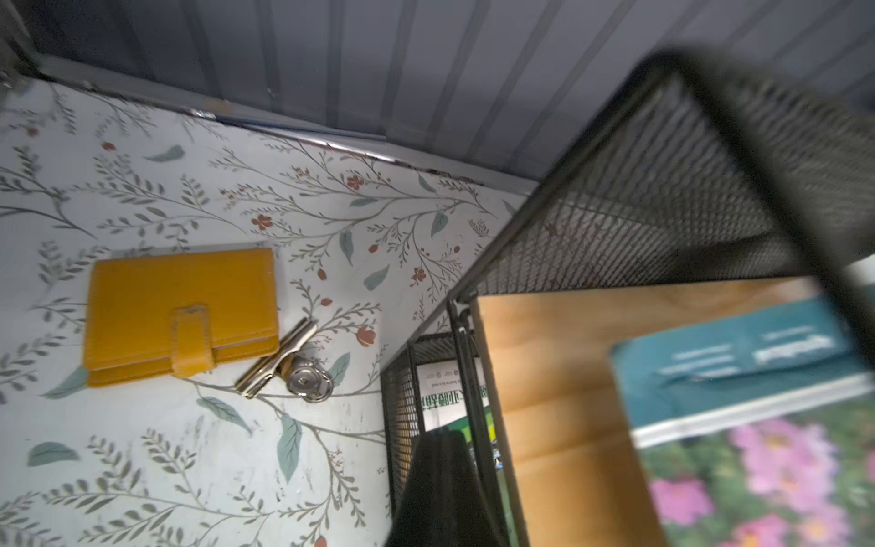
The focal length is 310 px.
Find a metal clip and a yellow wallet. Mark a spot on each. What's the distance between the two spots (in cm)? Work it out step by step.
Metal clip: at (262, 371), depth: about 22.0 cm
Yellow wallet: at (180, 312), depth: about 20.4 cm
Gap across the image: about 6.2 cm
Depth gap = 22.0 - 20.4 = 1.6 cm
Total distance = sqrt(gap across the image^2 + depth gap^2) = sqrt(6.2^2 + 1.6^2) = 6.4 cm
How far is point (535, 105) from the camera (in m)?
0.33
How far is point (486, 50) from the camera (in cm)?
28.3
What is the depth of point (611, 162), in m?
0.07
